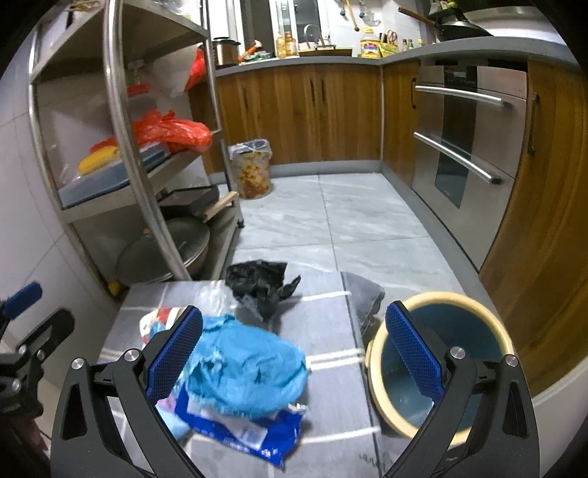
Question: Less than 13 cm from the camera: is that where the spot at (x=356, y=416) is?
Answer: Nope

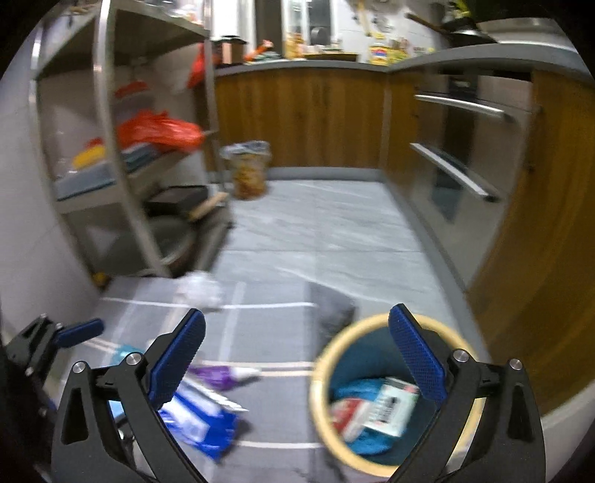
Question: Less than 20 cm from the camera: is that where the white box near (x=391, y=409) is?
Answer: Nope

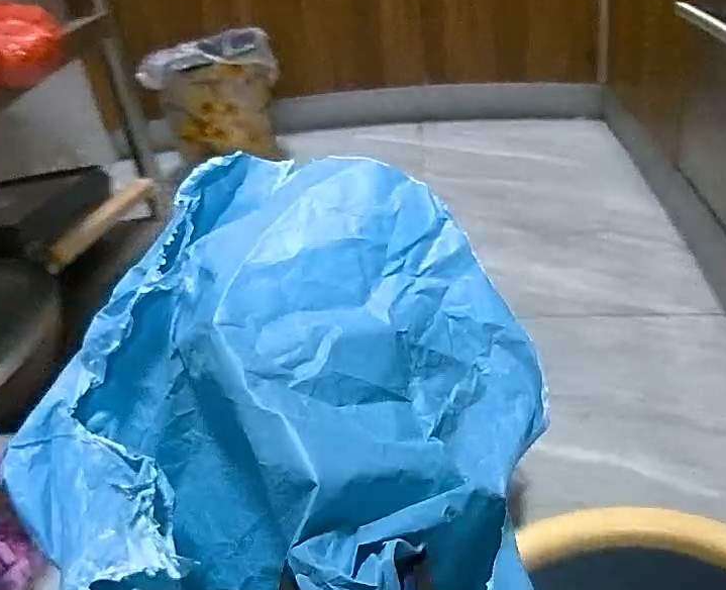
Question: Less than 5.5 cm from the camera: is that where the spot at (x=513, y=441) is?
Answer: Nope

